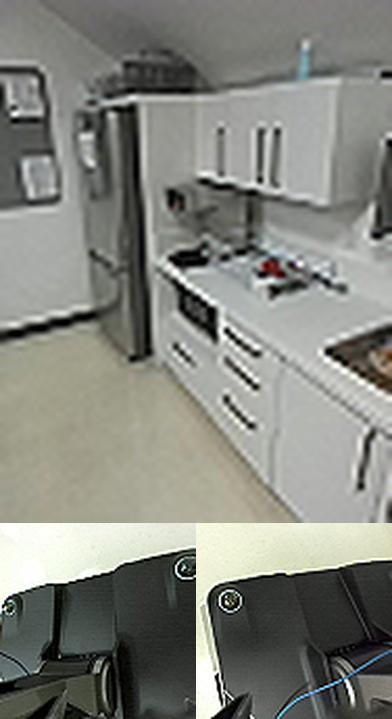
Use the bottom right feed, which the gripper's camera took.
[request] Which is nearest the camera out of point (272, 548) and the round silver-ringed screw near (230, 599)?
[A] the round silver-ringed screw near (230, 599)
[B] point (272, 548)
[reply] A
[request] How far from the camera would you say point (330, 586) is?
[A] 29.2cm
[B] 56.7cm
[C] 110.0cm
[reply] B
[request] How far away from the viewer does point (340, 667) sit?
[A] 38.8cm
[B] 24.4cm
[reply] A
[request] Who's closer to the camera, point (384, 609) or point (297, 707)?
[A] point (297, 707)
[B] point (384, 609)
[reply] A
